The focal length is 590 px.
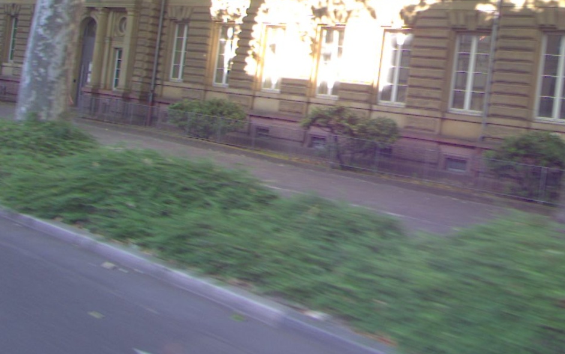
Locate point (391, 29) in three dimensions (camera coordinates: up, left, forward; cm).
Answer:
(438, -335, 1773)

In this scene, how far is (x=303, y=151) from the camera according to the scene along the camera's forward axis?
19.7 metres

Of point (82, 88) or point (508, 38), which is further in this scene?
point (82, 88)

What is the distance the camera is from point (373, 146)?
15.6 m

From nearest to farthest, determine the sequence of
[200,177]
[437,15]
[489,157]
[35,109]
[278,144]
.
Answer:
[200,177] → [35,109] → [489,157] → [437,15] → [278,144]

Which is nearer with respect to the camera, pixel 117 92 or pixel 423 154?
pixel 423 154

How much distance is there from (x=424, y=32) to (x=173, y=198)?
1222cm

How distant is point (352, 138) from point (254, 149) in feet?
17.8

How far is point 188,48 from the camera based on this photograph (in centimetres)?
2357

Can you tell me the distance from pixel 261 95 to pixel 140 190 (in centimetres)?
1482

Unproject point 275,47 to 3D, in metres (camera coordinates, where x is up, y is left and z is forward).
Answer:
(4.71, 0.27, 22.57)

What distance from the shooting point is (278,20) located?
67.4 ft

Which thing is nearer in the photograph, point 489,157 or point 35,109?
point 35,109

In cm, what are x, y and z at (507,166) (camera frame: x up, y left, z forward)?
(20, -491, 1240)

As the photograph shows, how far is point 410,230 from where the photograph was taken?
27.8 ft

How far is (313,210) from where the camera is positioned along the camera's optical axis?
6.02 meters

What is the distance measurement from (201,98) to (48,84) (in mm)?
13054

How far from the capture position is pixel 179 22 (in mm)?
24433

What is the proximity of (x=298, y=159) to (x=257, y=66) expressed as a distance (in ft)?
16.4

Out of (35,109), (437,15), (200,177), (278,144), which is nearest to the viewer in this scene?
(200,177)

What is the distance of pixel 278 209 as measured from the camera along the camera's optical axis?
23.3 feet

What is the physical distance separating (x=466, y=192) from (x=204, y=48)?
12.7 meters

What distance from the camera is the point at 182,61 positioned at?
80.1 feet
